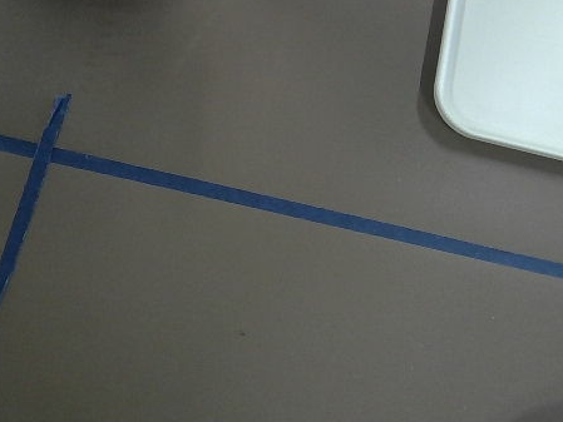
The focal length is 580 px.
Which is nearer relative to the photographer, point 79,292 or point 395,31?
point 79,292

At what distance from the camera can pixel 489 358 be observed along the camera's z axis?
0.374 m

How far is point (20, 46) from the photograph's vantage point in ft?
1.258

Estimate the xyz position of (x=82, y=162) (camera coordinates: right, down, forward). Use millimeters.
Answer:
(-126, -31, 373)

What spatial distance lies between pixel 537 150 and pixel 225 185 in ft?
0.701

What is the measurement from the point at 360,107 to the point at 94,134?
0.580 feet

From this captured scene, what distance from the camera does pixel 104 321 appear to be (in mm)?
358

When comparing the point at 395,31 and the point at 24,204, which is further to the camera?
the point at 395,31

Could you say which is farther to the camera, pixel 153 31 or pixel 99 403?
pixel 153 31

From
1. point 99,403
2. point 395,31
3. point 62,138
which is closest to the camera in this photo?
point 99,403

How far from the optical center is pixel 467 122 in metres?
0.398

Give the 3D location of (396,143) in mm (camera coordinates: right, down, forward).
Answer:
(79, -46, 395)

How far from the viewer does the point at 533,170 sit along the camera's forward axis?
400 millimetres

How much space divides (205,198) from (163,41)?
11.2 centimetres

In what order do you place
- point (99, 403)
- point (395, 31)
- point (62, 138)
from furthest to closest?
point (395, 31)
point (62, 138)
point (99, 403)

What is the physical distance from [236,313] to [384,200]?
12.1 centimetres

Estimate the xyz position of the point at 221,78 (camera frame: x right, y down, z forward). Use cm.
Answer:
(-4.1, -9.0, 39.2)

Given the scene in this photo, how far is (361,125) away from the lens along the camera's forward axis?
1.296 ft

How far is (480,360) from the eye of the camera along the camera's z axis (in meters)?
0.374

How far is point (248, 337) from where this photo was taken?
1.192 feet

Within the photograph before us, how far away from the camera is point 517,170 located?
0.399 meters

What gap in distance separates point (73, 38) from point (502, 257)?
1.053 feet

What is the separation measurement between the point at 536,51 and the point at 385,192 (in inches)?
6.23
